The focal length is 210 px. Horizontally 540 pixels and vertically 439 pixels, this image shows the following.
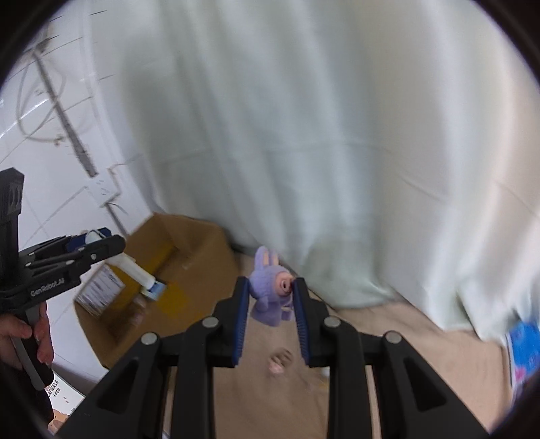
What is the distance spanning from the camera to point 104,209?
0.465m

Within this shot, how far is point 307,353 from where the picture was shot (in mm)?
68

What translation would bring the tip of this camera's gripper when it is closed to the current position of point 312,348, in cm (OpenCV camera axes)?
(1.5, 0.9, -6.1)

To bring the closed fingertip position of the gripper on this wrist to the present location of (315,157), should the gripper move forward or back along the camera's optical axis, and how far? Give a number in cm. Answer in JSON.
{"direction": "forward", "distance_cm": 12.9}

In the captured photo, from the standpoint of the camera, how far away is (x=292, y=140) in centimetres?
25.0

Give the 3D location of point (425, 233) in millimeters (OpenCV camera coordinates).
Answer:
(165, 6, 176)

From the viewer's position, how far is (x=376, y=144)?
213mm

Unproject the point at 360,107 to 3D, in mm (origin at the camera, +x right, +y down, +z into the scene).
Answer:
(105, -140, 196)

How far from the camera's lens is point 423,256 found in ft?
0.638

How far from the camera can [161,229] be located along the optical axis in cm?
49.5

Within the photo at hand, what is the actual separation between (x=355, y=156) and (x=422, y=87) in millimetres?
141

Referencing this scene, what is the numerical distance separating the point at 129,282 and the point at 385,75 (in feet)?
1.970

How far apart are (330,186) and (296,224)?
0.291 ft

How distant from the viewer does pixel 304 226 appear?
0.334 meters

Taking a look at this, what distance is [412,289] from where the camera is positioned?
23.6cm

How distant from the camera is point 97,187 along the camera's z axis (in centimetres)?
42.7

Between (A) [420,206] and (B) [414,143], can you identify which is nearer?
(B) [414,143]

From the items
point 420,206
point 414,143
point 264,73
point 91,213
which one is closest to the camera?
point 414,143

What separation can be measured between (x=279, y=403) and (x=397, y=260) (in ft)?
0.923

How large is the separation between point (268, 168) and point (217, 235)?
6.22 inches

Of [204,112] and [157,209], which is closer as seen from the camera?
[204,112]

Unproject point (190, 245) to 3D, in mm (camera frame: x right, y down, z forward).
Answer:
(-196, 43, 485)

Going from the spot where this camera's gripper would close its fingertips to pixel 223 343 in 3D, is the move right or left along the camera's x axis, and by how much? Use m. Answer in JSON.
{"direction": "left", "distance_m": 0.019}

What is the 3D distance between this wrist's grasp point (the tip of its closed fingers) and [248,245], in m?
0.345

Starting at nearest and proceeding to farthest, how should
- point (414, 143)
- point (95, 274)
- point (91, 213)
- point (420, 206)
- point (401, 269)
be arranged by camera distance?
point (414, 143) → point (420, 206) → point (401, 269) → point (95, 274) → point (91, 213)

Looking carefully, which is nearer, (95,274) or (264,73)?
(264,73)

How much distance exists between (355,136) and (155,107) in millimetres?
311
